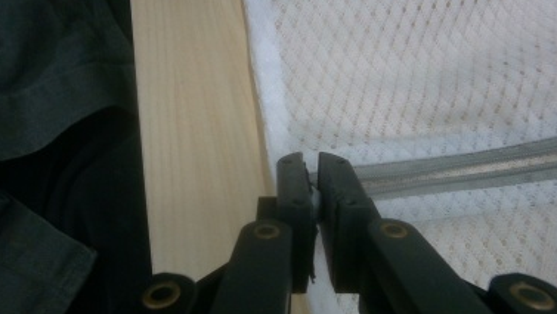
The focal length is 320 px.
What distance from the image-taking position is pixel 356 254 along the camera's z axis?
2.86 inches

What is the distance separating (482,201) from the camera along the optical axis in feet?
0.36

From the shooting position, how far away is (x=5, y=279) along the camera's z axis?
161 mm

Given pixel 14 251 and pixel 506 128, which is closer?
pixel 506 128

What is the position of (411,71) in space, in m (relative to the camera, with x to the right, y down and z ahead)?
(0.059, -0.038, 0.141)

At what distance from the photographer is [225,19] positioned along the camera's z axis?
0.15 metres

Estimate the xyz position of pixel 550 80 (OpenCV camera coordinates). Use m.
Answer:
(0.117, -0.033, 0.136)

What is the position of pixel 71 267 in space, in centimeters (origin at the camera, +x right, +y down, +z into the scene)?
(-10.8, 5.8, 16.7)

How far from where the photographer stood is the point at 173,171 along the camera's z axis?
139 millimetres

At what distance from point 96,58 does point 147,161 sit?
9.5 centimetres

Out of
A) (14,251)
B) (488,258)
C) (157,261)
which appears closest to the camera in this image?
(488,258)

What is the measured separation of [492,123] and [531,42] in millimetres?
57

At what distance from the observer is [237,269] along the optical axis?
0.06 metres

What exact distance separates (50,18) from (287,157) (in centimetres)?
19.4

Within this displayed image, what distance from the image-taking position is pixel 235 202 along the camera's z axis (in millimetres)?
135

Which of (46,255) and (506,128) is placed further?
(46,255)

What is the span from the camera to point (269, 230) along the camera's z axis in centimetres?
6.9

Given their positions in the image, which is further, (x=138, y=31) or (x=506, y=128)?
(x=138, y=31)

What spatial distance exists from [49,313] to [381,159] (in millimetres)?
176

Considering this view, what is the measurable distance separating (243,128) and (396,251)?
0.09m

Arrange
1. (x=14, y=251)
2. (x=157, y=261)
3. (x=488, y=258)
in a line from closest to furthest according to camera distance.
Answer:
(x=488, y=258), (x=157, y=261), (x=14, y=251)

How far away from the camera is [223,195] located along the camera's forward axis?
13.6 cm

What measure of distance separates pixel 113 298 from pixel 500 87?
217 millimetres
